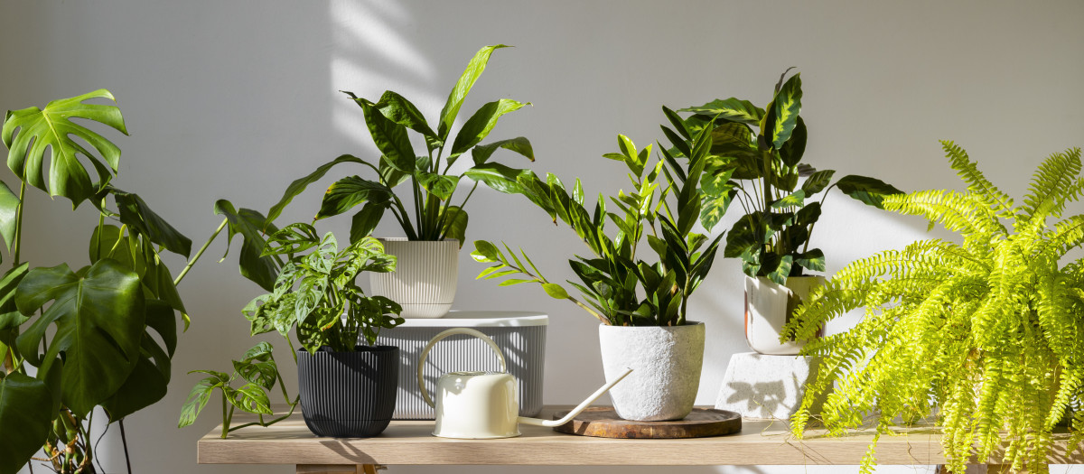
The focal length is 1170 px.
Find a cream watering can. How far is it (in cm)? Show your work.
Pixel: (482, 397)
Endpoints: (417, 385), (582, 410)
Apparent span = √((582 − 417)² + (410 − 385)²) = 167 px
Actual span ≈ 26.9 cm
Depth = focal length × actual span / apparent span = 1170 × 26.9 / 167 = 188.5 cm
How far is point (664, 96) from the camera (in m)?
2.507
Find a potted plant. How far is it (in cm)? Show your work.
Pixel: (630, 276)
Endpoints: (619, 135), (656, 419)
Apparent span = √((656 − 619)² + (419 − 135)²) = 286 px
Actual span ≈ 47.5 cm
Depth = focal length × actual span / apparent span = 1170 × 47.5 / 286 = 194.3 cm
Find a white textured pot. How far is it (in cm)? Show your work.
Pixel: (654, 369)
Endpoints: (598, 336), (695, 394)
Apparent span = √((695 − 598)² + (394 − 336)²) = 113 px
Actual span ≈ 18.5 cm
Depth = focal length × actual span / apparent span = 1170 × 18.5 / 113 = 191.5 cm
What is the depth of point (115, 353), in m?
1.813
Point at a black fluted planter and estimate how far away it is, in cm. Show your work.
Pixel: (348, 390)
Endpoints: (302, 401), (397, 377)
Apparent span = √((397 − 302)² + (401 − 377)²) = 98 px
Actual span ≈ 15.8 cm
Depth = focal length × actual span / apparent span = 1170 × 15.8 / 98 = 188.6 cm
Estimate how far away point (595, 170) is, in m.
2.509
